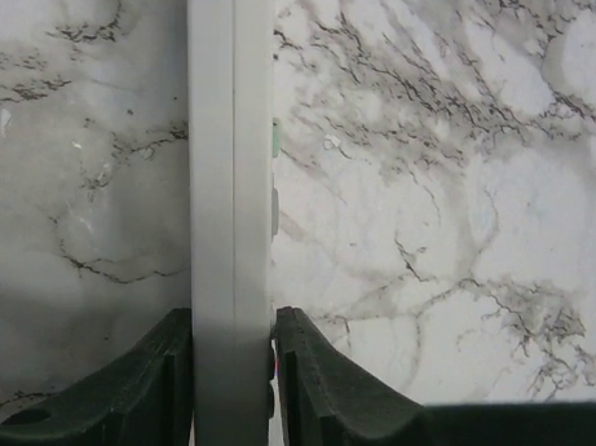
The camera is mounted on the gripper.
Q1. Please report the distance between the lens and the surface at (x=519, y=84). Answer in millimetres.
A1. 244 mm

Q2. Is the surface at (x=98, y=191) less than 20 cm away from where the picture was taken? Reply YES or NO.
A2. YES

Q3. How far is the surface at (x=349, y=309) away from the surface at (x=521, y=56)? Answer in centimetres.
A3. 14 cm

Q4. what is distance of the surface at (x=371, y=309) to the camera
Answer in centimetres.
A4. 20 cm

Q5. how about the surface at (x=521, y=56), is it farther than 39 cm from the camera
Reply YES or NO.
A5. NO

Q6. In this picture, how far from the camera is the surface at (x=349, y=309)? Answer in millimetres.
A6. 193 mm

